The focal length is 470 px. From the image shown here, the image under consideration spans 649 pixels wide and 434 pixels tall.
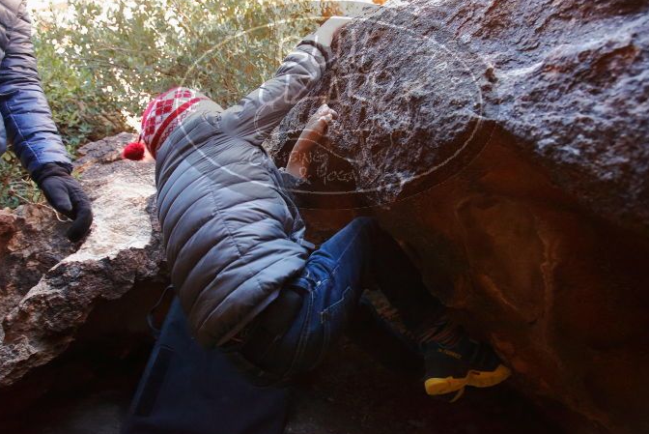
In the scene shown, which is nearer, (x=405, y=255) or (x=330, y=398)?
(x=405, y=255)

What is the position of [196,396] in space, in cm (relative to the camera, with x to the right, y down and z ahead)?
(-65, 91, 242)

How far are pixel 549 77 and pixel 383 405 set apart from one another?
80.7 inches

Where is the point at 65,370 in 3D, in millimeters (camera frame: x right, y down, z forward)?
(-1549, 916, 2845)

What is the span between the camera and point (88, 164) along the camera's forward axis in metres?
3.76

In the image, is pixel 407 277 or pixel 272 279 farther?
pixel 407 277

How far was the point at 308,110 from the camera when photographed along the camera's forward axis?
93.7 inches

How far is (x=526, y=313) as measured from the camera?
172 centimetres

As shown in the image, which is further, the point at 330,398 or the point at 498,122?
the point at 330,398

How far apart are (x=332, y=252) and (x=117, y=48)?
2.59 meters

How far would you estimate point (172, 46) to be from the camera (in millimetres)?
3352

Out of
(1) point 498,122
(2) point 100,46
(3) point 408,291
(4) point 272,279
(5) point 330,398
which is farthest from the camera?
(2) point 100,46

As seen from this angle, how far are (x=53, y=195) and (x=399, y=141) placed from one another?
6.53 feet

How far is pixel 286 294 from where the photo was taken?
1.85 m

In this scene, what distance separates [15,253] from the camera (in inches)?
113

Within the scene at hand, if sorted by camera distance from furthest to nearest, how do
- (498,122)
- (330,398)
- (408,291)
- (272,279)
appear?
(330,398) → (408,291) → (272,279) → (498,122)

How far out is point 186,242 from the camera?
1.94m

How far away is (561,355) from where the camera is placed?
1718mm

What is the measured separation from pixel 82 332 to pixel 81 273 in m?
0.45

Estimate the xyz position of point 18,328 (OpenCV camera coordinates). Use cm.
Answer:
(-157, 57, 245)

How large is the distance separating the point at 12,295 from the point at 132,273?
0.81 metres

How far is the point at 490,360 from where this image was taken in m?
2.08

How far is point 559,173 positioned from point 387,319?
72.1 inches
